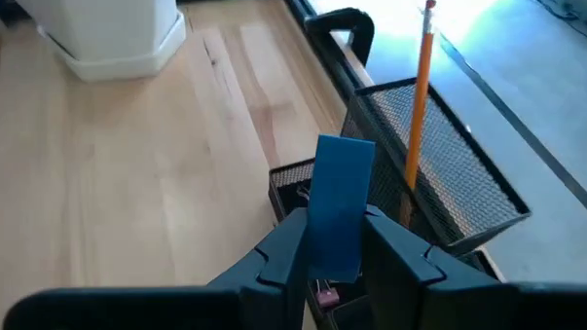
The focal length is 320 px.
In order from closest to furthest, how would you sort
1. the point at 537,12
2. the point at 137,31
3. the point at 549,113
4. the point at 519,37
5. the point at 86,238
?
the point at 86,238, the point at 137,31, the point at 549,113, the point at 519,37, the point at 537,12

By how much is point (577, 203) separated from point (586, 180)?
0.163m

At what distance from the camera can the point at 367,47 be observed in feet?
1.225

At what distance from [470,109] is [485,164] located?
1633 millimetres

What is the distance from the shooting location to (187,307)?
1.34 inches

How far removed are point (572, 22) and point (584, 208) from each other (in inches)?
64.80

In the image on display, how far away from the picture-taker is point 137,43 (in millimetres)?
301

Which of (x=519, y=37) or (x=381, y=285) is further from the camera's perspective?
(x=519, y=37)

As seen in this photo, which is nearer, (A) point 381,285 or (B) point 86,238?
(A) point 381,285

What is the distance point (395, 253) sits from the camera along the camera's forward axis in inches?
2.78

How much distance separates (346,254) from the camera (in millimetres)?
98

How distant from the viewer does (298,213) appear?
9.8 cm

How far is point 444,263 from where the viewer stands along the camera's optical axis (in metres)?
0.065

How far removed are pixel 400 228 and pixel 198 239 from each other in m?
0.183

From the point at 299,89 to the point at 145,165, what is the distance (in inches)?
6.50

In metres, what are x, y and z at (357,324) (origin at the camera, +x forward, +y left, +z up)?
(0.203, -0.042, -0.105)

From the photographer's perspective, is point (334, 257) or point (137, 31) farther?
point (137, 31)

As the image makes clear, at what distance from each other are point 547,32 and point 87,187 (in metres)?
2.747

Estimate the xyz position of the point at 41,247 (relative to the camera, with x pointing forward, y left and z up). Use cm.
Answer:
(22.4, 17.4, -5.7)

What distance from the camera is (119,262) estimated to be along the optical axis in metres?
0.222

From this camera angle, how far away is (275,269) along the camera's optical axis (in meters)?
0.064

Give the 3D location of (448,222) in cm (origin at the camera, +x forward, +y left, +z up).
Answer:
(14.8, -7.4, -2.7)

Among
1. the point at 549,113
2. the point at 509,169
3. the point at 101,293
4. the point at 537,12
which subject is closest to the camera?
the point at 101,293
